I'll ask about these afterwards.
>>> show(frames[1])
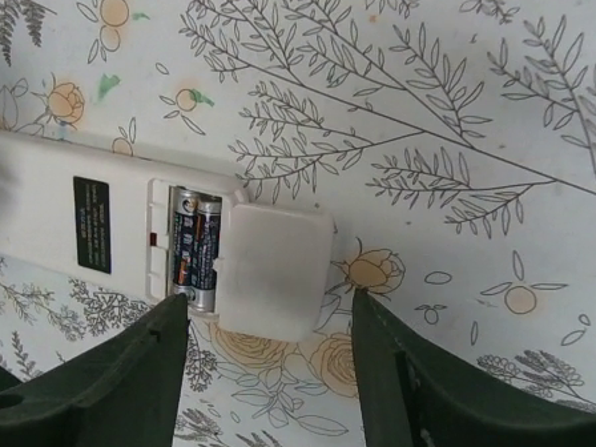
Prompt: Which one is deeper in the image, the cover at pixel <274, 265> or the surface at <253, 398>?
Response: The surface at <253, 398>.

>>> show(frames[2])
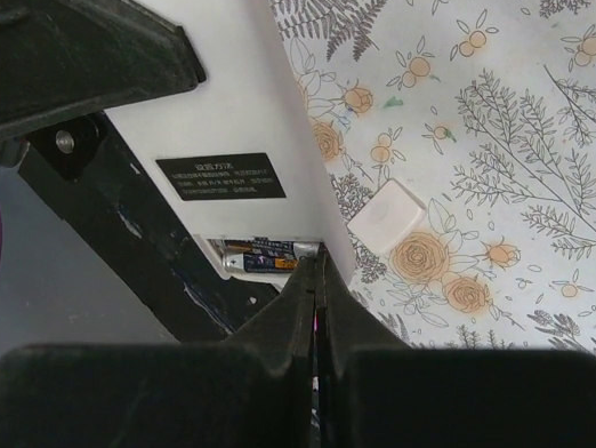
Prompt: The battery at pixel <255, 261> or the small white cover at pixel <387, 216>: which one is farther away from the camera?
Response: The small white cover.

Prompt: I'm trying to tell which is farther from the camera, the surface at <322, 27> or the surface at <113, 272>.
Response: The surface at <113, 272>.

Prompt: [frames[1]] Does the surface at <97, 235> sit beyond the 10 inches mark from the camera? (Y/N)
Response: N.

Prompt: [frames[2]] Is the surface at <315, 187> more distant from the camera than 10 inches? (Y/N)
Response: N.

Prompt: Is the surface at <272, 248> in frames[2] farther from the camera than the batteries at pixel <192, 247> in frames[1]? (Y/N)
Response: N.

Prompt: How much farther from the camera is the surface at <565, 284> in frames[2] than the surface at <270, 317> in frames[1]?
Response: 4 inches.

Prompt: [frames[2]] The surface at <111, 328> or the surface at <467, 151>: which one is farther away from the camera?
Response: The surface at <111, 328>.

